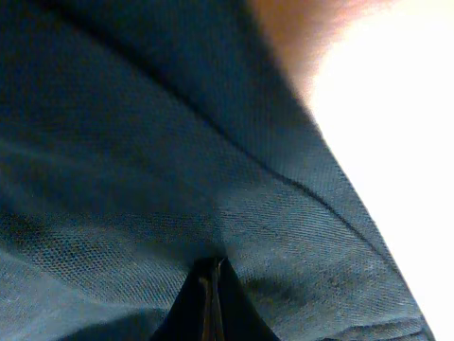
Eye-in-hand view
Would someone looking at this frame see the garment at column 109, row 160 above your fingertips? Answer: Yes.
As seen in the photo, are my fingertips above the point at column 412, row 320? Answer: Yes.
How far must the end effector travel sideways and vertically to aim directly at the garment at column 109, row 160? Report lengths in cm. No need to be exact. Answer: Shift it 2 cm left and 4 cm up.
